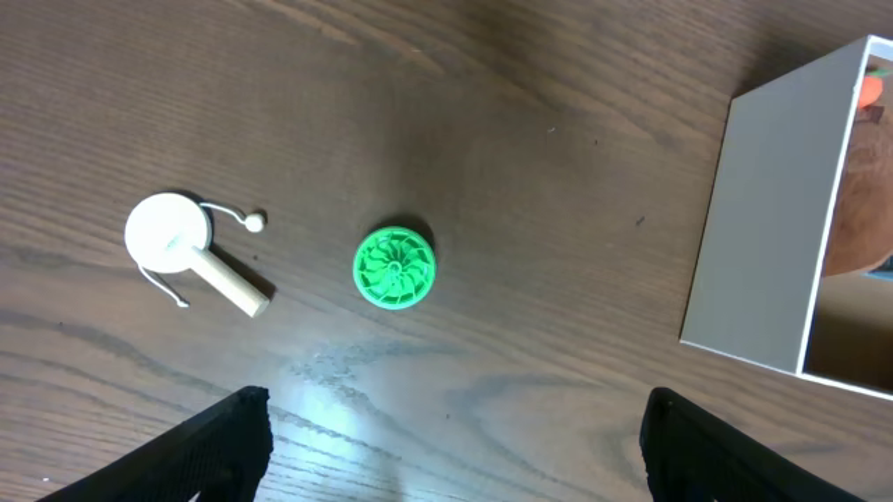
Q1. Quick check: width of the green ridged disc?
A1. 5.1cm

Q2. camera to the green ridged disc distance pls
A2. 28.5cm

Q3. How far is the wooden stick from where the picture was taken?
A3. 28.6cm

